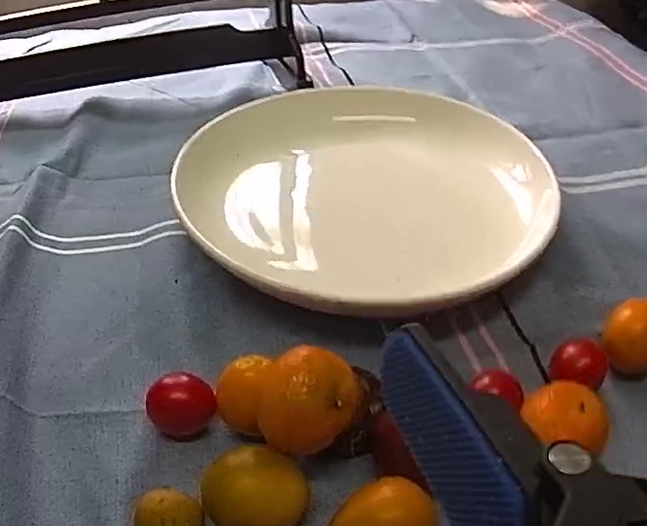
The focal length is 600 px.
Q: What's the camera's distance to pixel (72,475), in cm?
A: 23.3 cm.
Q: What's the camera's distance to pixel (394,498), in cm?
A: 20.7 cm.
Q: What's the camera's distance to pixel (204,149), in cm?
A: 40.9 cm.
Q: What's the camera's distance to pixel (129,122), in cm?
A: 50.7 cm.
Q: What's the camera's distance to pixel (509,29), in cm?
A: 69.8 cm.
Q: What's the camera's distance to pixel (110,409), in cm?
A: 26.5 cm.
